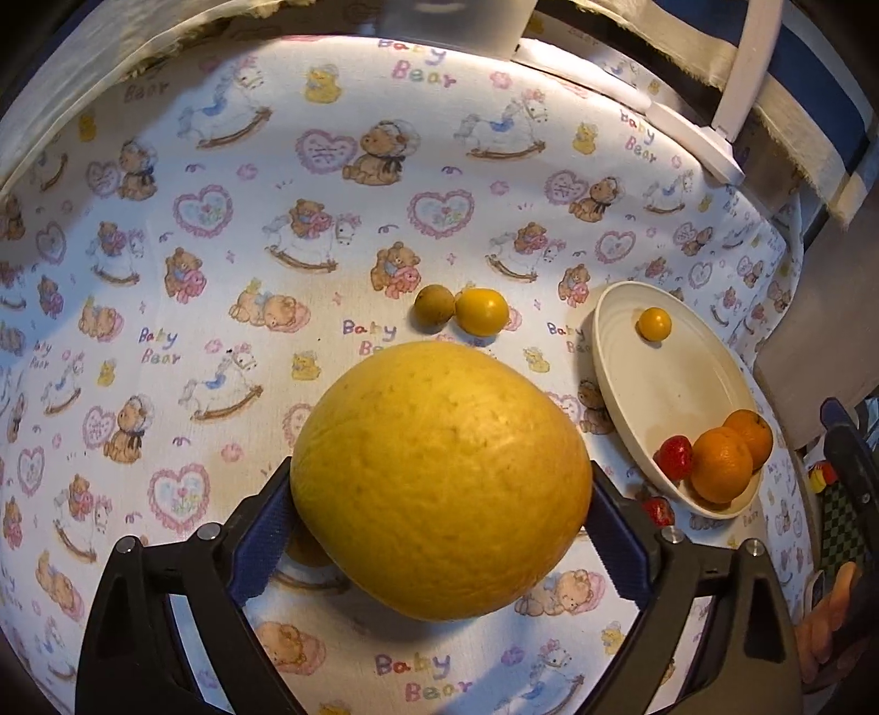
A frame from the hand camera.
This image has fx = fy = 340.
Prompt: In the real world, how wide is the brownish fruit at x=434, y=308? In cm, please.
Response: 2.6cm

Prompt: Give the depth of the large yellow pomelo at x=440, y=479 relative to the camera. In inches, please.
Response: 2.4in

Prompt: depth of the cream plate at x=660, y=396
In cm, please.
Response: 20.1cm

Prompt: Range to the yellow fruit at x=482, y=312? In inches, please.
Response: 7.2in

